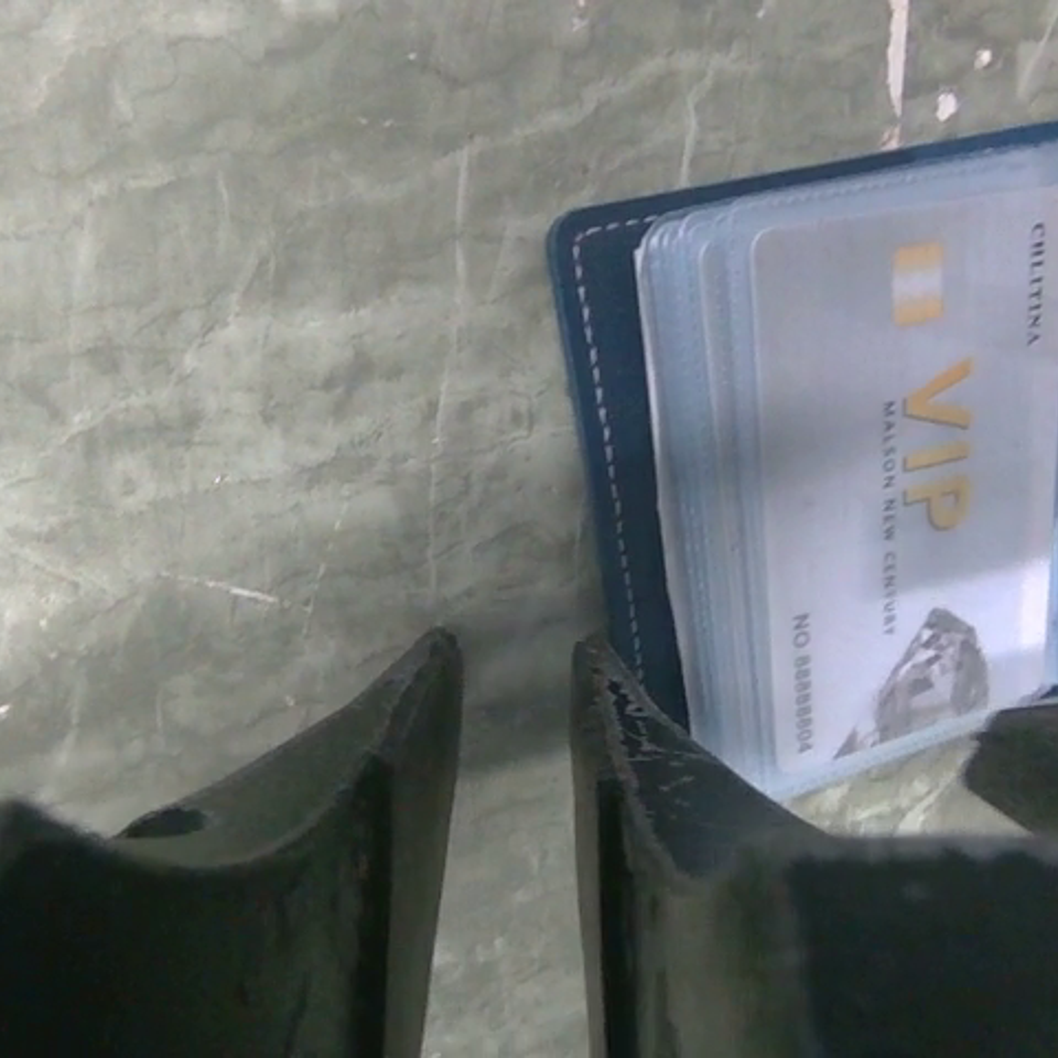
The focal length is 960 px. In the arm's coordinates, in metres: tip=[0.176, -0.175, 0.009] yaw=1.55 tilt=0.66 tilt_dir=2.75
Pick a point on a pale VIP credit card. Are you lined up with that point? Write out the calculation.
Pale VIP credit card: at (909, 303)
Spot straight below the gripper: (506, 634)
Offset right in the image ≈ 0.056 m
Offset up in the image ≈ 0.053 m
Image right, in the arm's axes = (cos(yaw), sin(yaw)) = (cos(1.55), sin(1.55)) = (0.021, 1.000)
Image up, in the arm's axes = (-sin(yaw), cos(yaw)) = (-1.000, 0.021)
Move = offset right × image right + offset up × image up = 0.056 × (0.021, 1.000) + 0.053 × (-1.000, 0.021) = (-0.052, 0.057) m
Target = tip + move = (0.176, -0.175) + (-0.052, 0.057) = (0.124, -0.118) m
Length of the move = √((-0.052)² + 0.057²) = 0.077 m
Lined up (within 0.02 m)? 0.077 ≥ 0.02, so no
